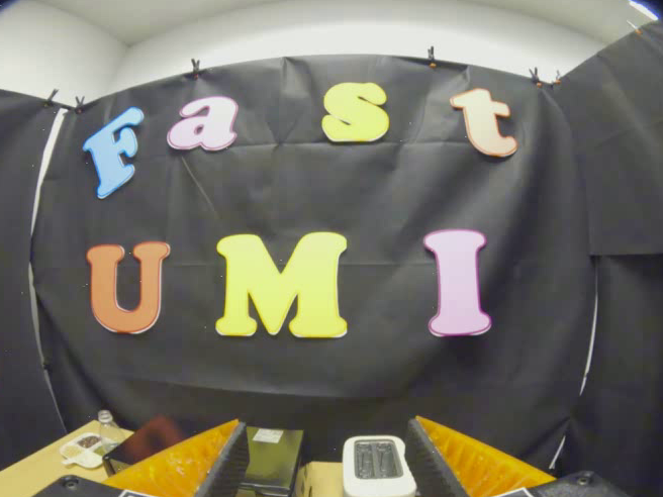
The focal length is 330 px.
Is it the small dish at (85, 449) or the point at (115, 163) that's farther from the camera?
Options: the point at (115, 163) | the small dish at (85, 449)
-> the point at (115, 163)
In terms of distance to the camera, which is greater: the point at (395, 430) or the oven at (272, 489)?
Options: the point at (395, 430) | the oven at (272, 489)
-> the point at (395, 430)
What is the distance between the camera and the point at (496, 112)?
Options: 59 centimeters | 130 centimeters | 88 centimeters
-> 88 centimeters
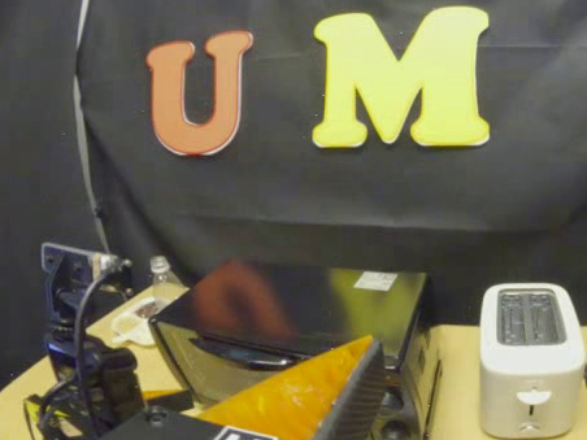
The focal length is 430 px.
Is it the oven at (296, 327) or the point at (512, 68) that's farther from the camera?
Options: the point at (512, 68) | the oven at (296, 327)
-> the point at (512, 68)
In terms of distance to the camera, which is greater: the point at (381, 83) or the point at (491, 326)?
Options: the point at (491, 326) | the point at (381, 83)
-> the point at (381, 83)
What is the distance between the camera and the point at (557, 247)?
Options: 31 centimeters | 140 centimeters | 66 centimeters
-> 66 centimeters
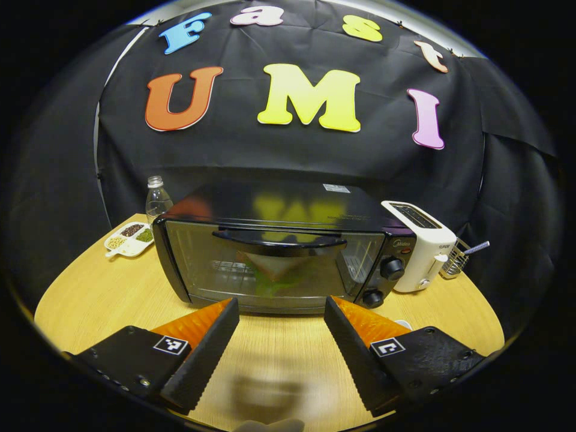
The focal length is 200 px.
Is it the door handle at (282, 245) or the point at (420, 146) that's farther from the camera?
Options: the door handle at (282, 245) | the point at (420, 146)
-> the point at (420, 146)
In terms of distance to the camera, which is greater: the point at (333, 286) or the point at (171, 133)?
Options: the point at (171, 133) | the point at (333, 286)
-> the point at (171, 133)
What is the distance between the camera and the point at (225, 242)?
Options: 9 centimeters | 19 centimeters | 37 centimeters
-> 19 centimeters
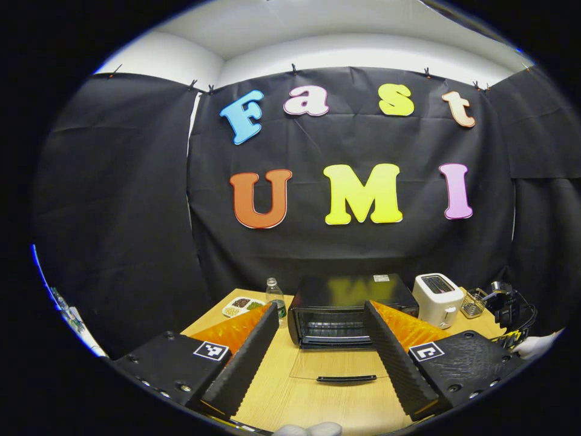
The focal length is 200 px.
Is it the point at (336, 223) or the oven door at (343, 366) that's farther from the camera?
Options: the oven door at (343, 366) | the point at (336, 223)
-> the point at (336, 223)
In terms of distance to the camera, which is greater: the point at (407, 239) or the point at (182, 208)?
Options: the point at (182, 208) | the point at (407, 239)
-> the point at (182, 208)
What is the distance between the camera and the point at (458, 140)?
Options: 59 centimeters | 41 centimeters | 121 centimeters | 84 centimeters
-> 59 centimeters
